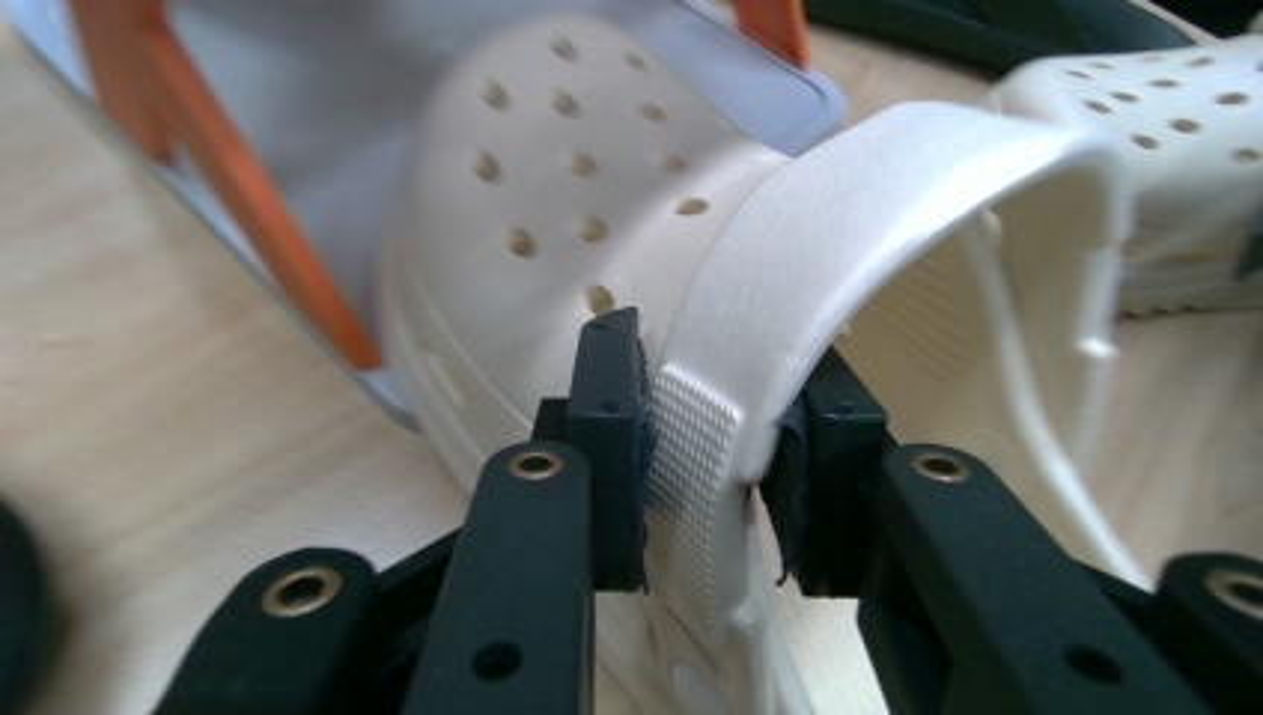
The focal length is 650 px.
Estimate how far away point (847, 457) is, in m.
0.08
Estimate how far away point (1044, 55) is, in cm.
31.9
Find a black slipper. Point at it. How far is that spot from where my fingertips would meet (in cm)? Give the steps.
Where the fingertips would meet: at (690, 394), depth ≈ 11.2 cm
Black slipper: at (993, 34), depth ≈ 31.9 cm
Ahead = object depth - fingertip depth = 31.9 - 11.2 = 20.7 cm
Right of the fingertips ≈ 17.1 cm
Down from the fingertips ≈ -16.7 cm
Total distance = sqrt(ahead^2 + right^2 + down^2) = sqrt(20.7^2 + 17.1^2 + (-16.7)^2) = 31.6 cm
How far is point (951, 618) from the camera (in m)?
0.06
